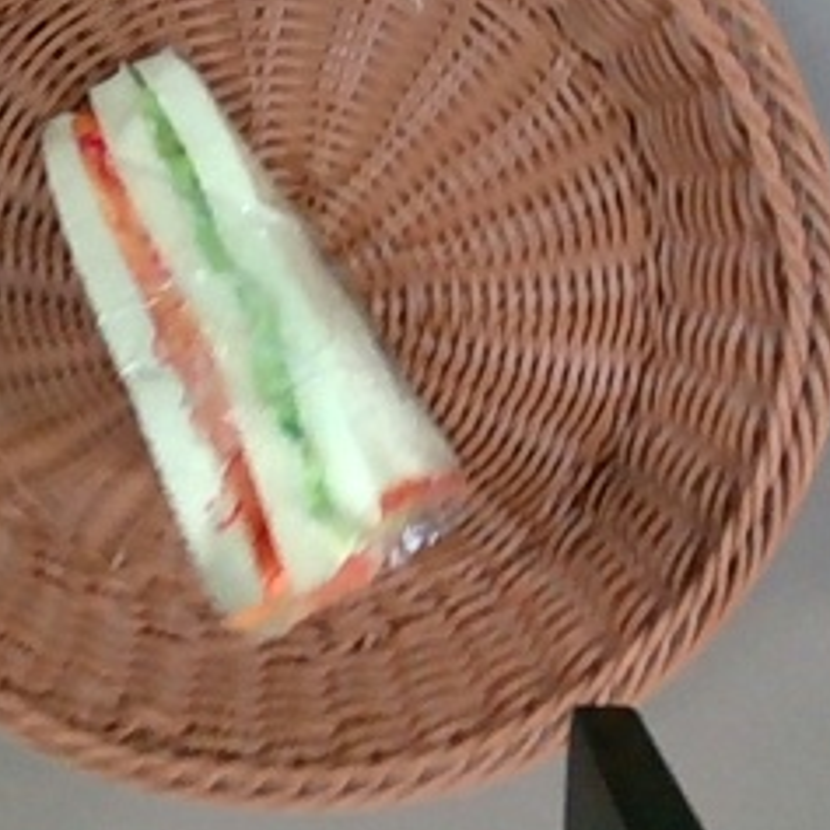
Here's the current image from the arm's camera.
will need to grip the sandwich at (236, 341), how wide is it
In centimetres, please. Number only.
6
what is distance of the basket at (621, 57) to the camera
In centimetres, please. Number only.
35
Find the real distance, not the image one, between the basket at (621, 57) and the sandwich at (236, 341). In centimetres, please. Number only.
13
